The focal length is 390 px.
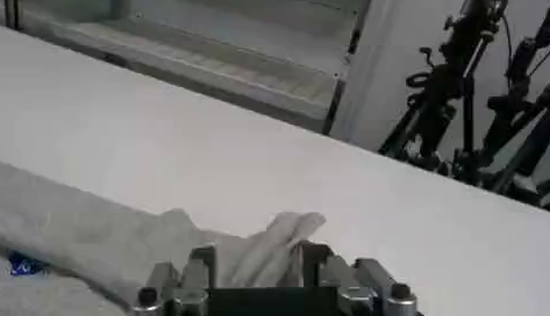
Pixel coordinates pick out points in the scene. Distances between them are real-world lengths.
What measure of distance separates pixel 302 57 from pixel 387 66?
296 millimetres

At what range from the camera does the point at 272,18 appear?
132.0 cm

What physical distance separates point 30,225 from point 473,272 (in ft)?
1.281

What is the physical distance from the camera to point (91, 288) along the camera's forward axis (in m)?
0.246

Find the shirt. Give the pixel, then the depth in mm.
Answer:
(258, 237), 324 mm

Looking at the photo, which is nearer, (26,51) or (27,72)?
(27,72)

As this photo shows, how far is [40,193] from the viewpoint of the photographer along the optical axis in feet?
1.029

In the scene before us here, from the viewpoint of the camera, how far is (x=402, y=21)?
1.317 metres

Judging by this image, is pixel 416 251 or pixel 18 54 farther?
pixel 18 54

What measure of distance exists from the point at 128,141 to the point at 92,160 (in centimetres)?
6.3

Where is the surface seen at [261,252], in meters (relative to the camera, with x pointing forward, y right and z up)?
(0.304, -0.011, -0.075)

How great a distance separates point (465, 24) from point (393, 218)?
0.706m

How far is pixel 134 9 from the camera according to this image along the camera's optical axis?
4.818 ft

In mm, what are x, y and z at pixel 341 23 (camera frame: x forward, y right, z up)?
(1257, 209, 426)

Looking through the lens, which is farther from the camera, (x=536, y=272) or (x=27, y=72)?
(x=27, y=72)

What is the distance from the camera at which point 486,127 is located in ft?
4.156

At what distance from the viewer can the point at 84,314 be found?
22.7 cm

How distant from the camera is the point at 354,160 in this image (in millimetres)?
548
